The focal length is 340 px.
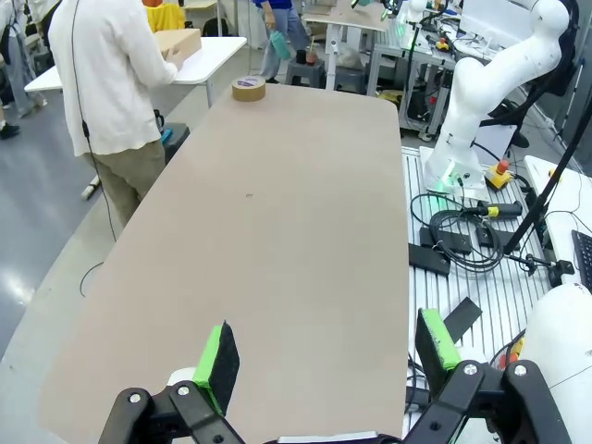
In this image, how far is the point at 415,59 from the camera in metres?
1.99

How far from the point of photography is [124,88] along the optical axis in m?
0.94

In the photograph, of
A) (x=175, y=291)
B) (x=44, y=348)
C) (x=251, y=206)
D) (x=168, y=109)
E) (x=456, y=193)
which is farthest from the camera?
(x=168, y=109)

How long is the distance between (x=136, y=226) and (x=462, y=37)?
259.5 cm

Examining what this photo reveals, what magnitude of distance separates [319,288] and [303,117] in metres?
0.58

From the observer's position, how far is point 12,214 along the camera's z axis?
1855 millimetres

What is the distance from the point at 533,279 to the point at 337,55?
212.0 cm

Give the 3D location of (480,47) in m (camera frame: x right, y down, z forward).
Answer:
(1.378, -1.313, 1.961)

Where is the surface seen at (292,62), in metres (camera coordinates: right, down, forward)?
(-0.010, -1.421, 2.694)

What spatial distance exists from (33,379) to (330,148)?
5.520ft

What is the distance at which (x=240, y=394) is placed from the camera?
1.522 feet

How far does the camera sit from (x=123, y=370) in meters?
0.47

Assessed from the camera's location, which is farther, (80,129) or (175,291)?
(80,129)

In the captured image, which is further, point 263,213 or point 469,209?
point 469,209

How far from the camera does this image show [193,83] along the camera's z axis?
1.19 m

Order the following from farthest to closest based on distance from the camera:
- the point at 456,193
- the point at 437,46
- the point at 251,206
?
the point at 437,46
the point at 456,193
the point at 251,206

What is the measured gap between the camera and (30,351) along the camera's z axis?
1240mm

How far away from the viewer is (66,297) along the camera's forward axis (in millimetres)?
1474

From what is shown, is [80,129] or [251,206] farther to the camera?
[80,129]

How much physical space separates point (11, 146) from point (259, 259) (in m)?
3.39

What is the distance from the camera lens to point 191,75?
1209mm

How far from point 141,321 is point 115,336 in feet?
0.19

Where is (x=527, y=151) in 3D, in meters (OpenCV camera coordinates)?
(2.192, -0.696, 2.557)
